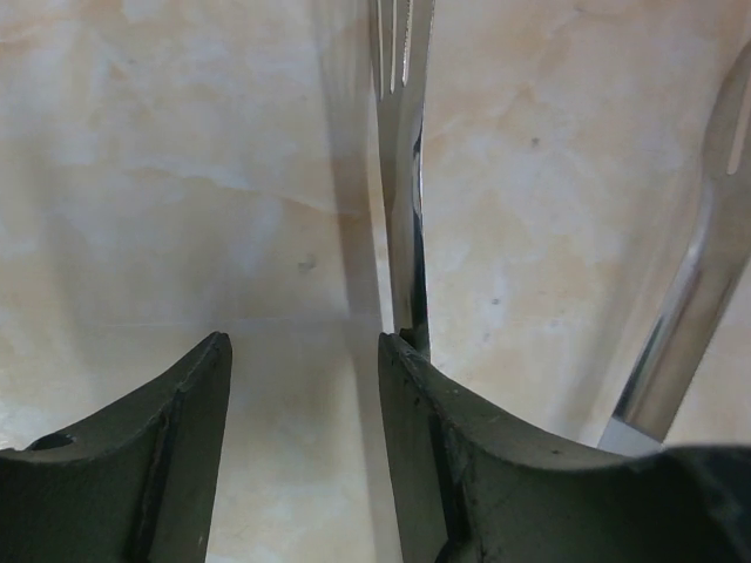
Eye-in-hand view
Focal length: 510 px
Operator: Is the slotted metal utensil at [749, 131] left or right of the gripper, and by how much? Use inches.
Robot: 6.5 inches right
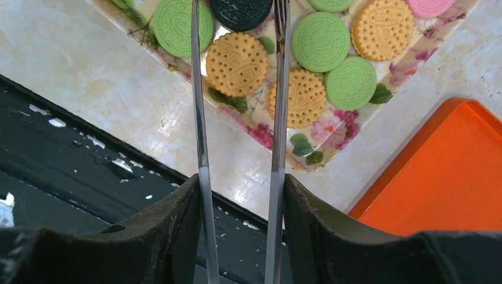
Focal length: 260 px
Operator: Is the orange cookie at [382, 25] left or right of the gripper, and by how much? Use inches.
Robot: 4.2 inches right
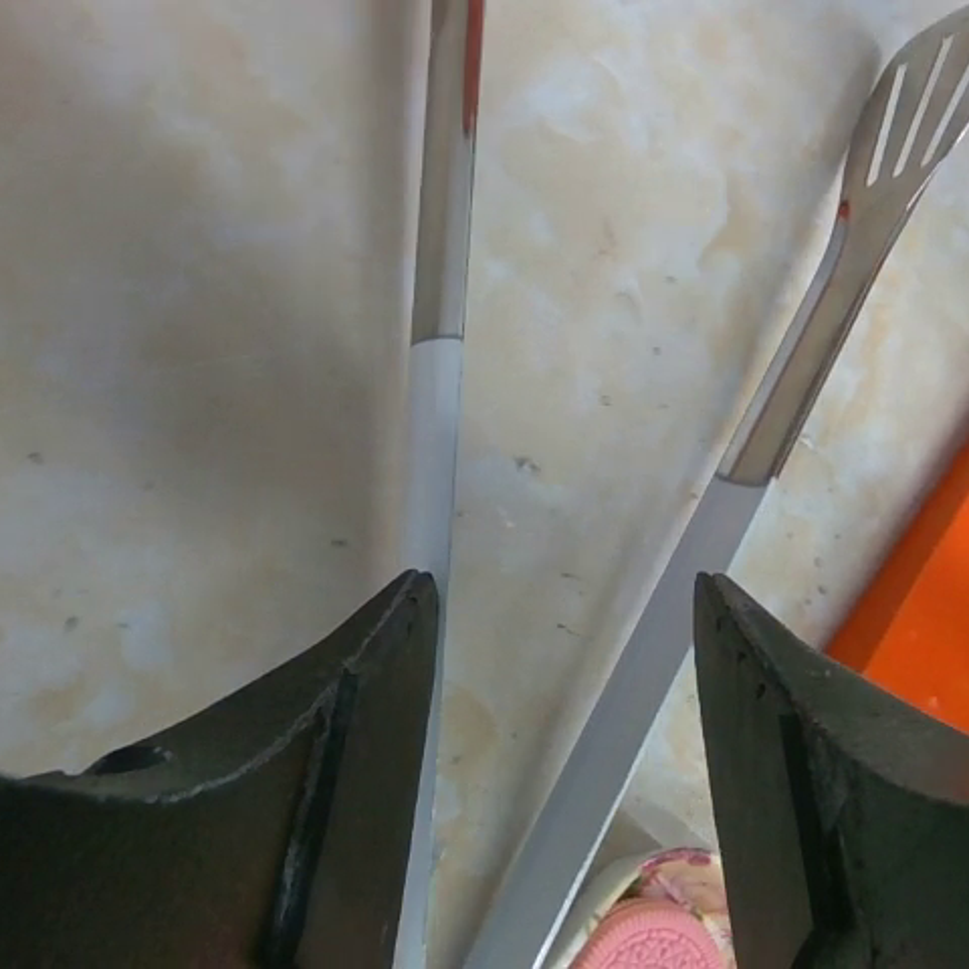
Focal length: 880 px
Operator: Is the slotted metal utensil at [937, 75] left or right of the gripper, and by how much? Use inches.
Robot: 4.0 inches right
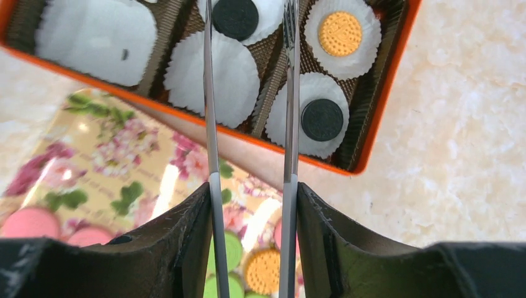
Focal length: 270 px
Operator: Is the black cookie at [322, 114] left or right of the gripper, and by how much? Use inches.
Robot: 2.7 inches right
